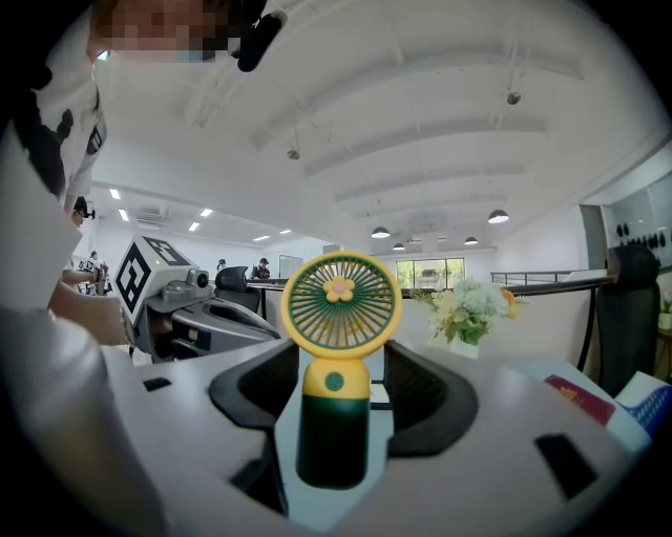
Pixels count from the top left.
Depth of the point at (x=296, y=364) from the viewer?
0.08 m, roughly.
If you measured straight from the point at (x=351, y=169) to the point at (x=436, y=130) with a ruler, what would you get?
Close to 2.05 m.
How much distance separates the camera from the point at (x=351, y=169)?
Somewhere near 3.52 m.
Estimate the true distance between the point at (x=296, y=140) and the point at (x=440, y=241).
Approximately 5.79 m.
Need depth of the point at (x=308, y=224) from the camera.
Close to 4.27 m.
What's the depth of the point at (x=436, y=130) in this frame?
I'd estimate 2.18 m.
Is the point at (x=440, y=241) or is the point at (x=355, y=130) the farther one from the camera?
The point at (x=440, y=241) lies farther out.
